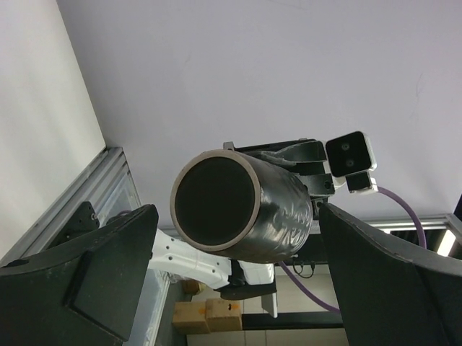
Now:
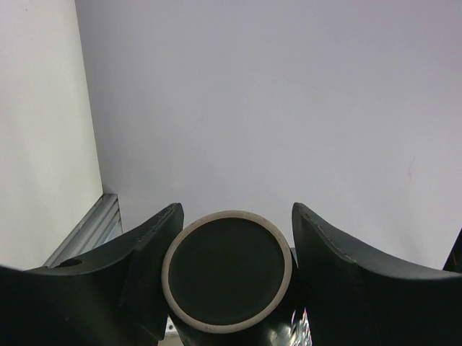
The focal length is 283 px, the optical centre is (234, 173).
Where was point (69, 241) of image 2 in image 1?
[77, 189]
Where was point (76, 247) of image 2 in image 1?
[83, 194]
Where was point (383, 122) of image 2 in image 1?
[382, 36]
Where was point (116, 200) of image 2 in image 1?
[122, 152]
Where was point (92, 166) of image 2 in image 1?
[88, 118]
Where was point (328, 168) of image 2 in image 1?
[326, 96]
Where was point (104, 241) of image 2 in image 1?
[113, 190]
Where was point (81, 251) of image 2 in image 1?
[89, 198]
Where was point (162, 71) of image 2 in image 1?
[139, 12]
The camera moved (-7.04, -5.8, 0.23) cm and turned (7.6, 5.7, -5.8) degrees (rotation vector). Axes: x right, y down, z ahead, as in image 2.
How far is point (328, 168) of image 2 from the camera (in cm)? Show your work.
Same point in image 1: (326, 96)
Lens distortion: small
Without the rotation = (326, 96) rotated by (-7.6, -5.7, 5.8) degrees = (299, 144)
Shift in x = 299 - 328 = -29 px
Pixels from centre = 299 - 234 = 65 px
Depth = (focal length * move right - pixels from centre * move ahead) / shift = (283 * (-7.04) - 65 * 0.23) / (-29) = (-1992.32 - 14.95) / (-29) = -2007.27 / (-29) = 69.2 cm
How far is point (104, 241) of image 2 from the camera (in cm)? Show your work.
Same point in image 1: (113, 190)
Lens distortion: small
Without the rotation = (113, 190) rotated by (-7.6, -5.7, 5.8) degrees = (73, 215)
Shift in x = 73 - 104 = -31 px
Pixels from centre = 73 - 234 = -161 px
Depth = (focal length * move right - pixels from centre * move ahead) / shift = (283 * (-7.04) - (-161) * 0.23) / (-31) = (-1992.32 - (-37.03)) / (-31) = -1955.29 / (-31) = 63.1 cm
